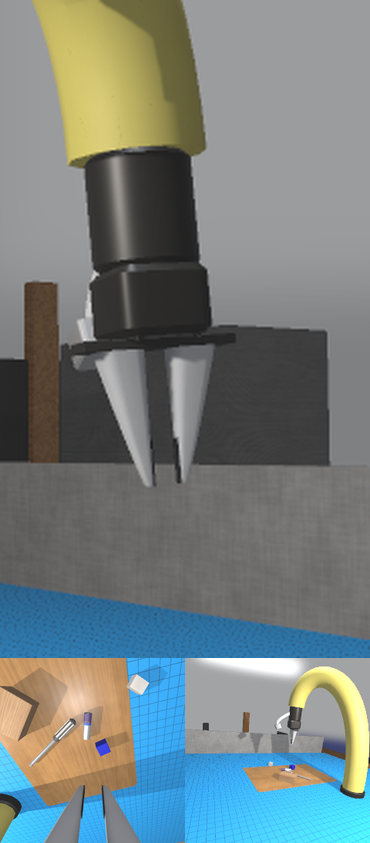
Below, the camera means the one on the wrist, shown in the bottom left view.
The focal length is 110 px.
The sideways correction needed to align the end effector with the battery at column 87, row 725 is 0.5 inches left.
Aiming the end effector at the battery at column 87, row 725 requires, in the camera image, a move up.
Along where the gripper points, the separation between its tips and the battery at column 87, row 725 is 5.2 inches.
